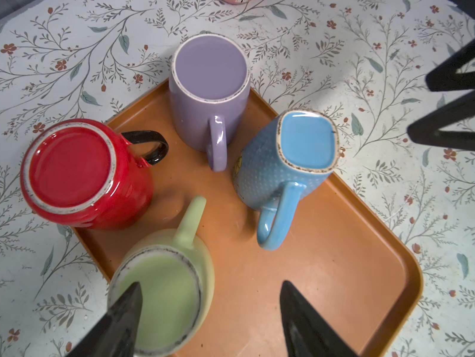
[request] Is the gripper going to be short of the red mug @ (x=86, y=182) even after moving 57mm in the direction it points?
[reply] yes
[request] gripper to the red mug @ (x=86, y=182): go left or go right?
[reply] To bring the tool in line with the red mug @ (x=86, y=182), nudge it left.
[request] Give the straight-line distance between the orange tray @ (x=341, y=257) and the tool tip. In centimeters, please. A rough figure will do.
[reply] The separation between the fingertips and the orange tray @ (x=341, y=257) measures 21cm.
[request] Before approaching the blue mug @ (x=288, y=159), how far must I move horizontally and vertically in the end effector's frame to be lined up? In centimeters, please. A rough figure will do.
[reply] In the end effector's frame, pointing the fingers straight at the blue mug @ (x=288, y=159) calls for a shift of 6cm to the right and 3cm up.
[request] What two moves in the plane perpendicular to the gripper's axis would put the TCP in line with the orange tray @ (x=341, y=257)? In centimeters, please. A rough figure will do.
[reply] The sideways and vertical offset from the gripper's axis to the orange tray @ (x=341, y=257) is 16cm to the right and 9cm down.
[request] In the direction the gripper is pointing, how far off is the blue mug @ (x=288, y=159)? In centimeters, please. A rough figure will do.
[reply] Counting only the direction the gripper points, the blue mug @ (x=288, y=159) is ahead of the jaw tips by 8cm.
